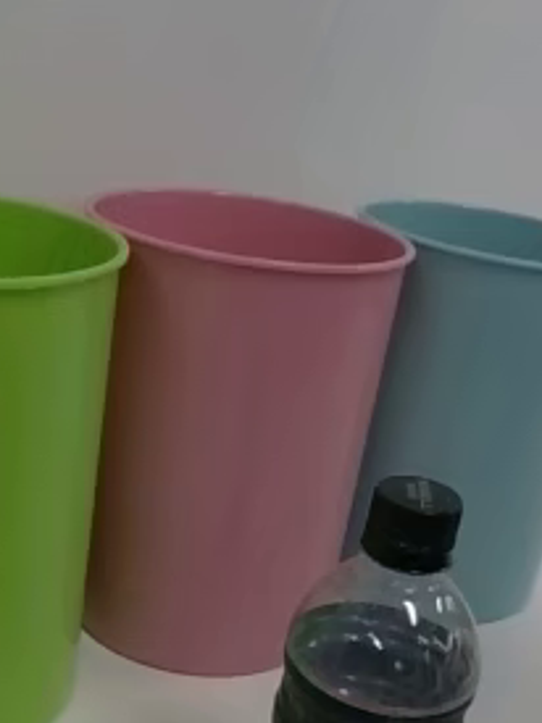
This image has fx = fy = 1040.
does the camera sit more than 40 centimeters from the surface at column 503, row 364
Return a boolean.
true

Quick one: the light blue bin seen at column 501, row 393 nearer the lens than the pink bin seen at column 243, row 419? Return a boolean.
false

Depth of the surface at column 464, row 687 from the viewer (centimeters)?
33.9 centimeters

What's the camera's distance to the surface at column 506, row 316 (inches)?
21.7 inches

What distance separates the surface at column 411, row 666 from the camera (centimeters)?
33.2 centimeters

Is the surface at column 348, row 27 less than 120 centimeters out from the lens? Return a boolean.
true

